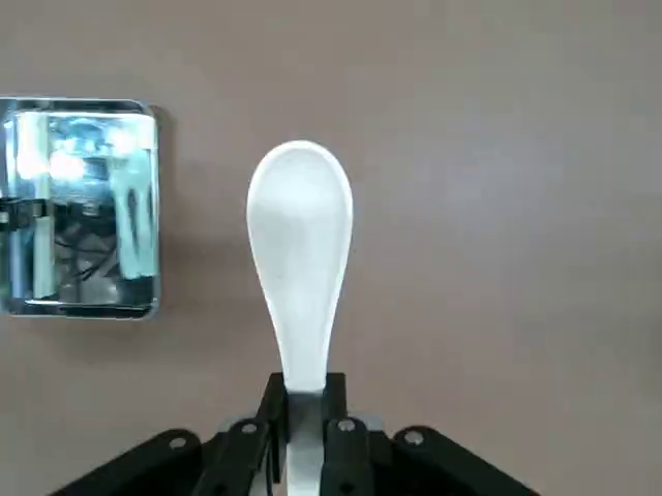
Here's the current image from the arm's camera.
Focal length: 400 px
Which one is farther, camera-wise: the spot at (440, 66) or the white spoon at (300, 238)?
the spot at (440, 66)
What's the distance to the spot at (231, 98) from the camera position?
about 476 millimetres
Measure the straight-line distance from the spot at (112, 164) to the spot at (286, 284).
about 437 millimetres
